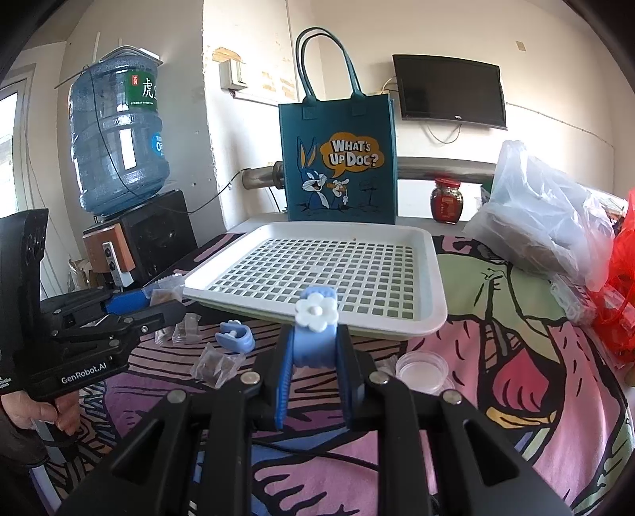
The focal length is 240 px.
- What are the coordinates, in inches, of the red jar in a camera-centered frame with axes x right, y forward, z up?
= (11.8, 18.9, 6.1)
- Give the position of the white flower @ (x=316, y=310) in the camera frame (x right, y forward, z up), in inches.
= (0.0, 4.5, -0.8)
